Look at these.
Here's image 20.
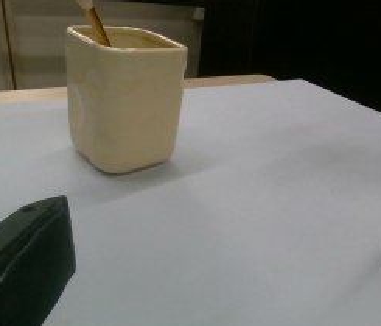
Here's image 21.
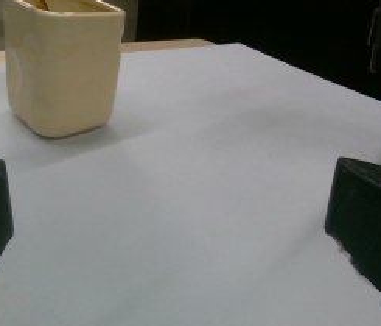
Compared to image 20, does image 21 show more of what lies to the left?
No
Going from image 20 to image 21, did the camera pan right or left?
Right
